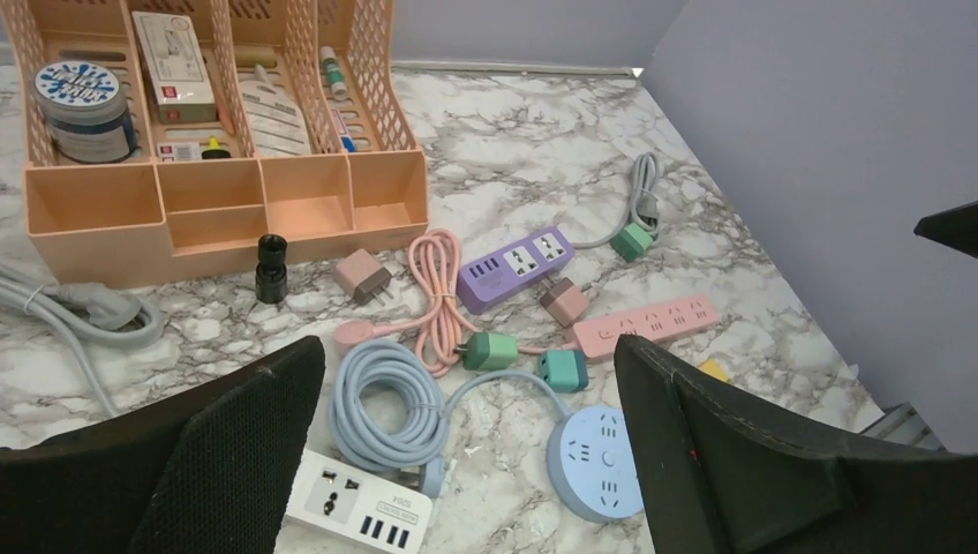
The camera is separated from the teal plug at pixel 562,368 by 52.9 cm.
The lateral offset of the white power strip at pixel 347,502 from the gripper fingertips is 10.6 cm to the left.
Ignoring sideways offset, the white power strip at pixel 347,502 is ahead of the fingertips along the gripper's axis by 3.6 cm.
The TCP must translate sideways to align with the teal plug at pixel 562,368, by 8.1 cm to the right.
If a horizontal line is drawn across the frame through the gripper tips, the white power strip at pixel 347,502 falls below it.
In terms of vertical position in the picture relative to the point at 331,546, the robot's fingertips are further up.
